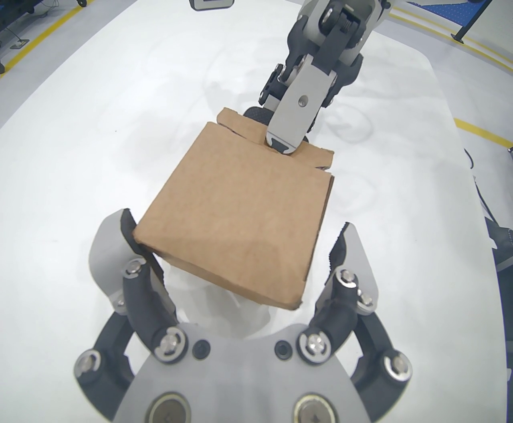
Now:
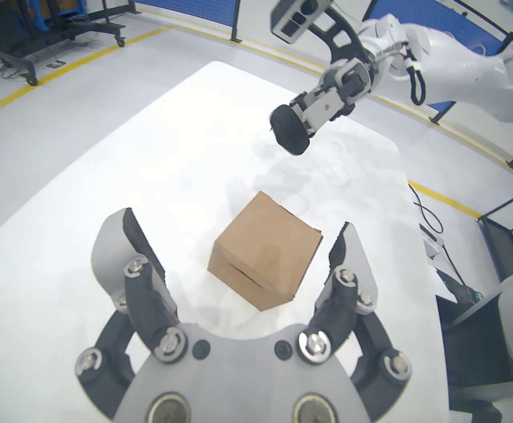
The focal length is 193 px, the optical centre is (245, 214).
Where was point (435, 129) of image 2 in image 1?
[459, 48]
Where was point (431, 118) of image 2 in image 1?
[454, 35]
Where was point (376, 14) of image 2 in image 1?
out of view
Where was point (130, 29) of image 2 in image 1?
out of view
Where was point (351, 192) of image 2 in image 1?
[374, 124]
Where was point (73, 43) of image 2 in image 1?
[33, 16]
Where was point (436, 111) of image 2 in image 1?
[458, 26]
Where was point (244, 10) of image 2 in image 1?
out of view
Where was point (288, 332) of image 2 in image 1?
on the gripper
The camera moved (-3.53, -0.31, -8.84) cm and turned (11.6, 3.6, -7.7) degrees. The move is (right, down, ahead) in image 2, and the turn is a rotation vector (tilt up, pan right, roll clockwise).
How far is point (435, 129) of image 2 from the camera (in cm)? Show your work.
In image 1: (459, 48)
Lens distortion: too large to triangulate
Estimated depth ≈ 222.7 cm
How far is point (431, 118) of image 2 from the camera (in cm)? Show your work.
In image 1: (454, 35)
Lens distortion: too large to triangulate
Estimated depth ≈ 237.7 cm
